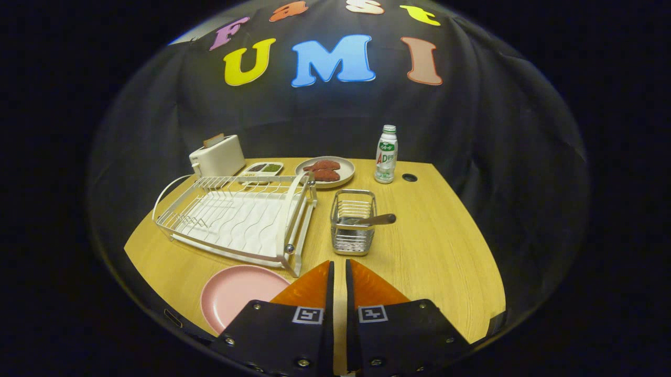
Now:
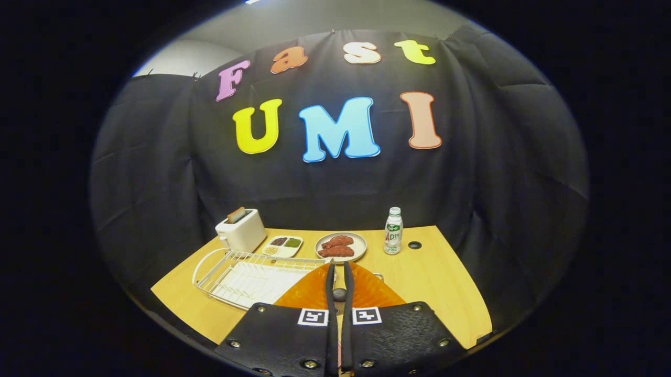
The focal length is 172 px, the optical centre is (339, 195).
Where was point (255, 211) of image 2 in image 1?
[234, 136]
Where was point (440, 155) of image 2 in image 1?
[440, 94]
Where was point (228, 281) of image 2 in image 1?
[196, 215]
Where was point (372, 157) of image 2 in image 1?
[366, 83]
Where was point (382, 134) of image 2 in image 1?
[378, 65]
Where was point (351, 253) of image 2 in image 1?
[336, 177]
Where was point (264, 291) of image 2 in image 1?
[234, 221]
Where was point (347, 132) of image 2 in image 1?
[342, 59]
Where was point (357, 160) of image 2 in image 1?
[350, 84]
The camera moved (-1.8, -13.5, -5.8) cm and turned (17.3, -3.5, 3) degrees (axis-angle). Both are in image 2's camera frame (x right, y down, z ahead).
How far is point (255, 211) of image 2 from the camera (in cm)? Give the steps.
Same point in image 1: (234, 136)
Lens distortion: too large to triangulate
Depth ≈ 68.8 cm
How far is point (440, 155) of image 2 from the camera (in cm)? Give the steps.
Same point in image 1: (440, 94)
Lens distortion: too large to triangulate
Depth ≈ 63.0 cm
